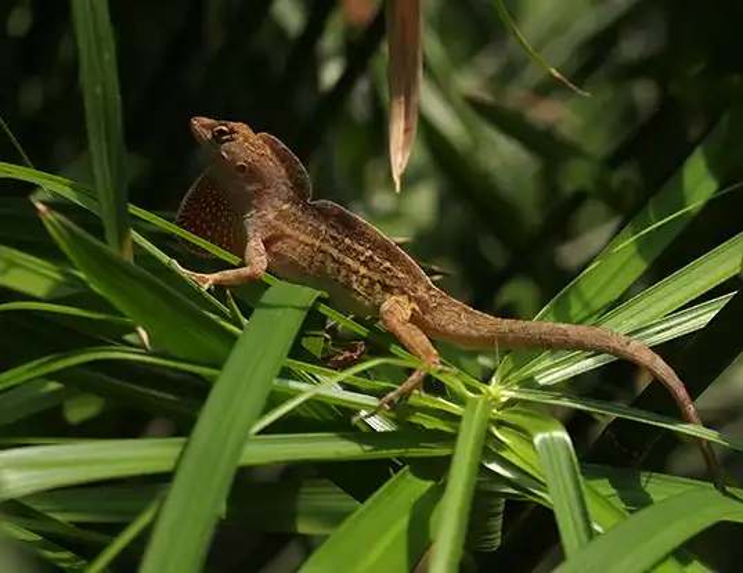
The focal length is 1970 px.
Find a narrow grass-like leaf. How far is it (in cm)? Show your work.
Location: (248, 505)
Endpoints: (21, 500), (359, 505)
Size in pixels = √((359 − 21)² + (505 − 500)²) = 338 px
Real size ≈ 6.7 cm
Depth = focal length × real size / size in pixels = 1970 × 6.7 / 338 = 39.1 cm
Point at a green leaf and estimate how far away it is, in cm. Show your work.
Location: (143, 296)
Endpoints: (38, 206), (224, 359)
Size in pixels = √((224 − 38)² + (359 − 206)²) = 241 px
Real size ≈ 4.2 cm
Depth = focal length × real size / size in pixels = 1970 × 4.2 / 241 = 34.3 cm
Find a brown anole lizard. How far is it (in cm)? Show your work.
Location: (359, 263)
Endpoints: (197, 180), (720, 467)
Size in pixels = √((720 − 197)² + (467 − 180)²) = 597 px
Real size ≈ 14.4 cm
Depth = focal length × real size / size in pixels = 1970 × 14.4 / 597 = 47.5 cm
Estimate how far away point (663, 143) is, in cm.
60.6
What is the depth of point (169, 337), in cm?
34.8
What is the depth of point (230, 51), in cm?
60.1
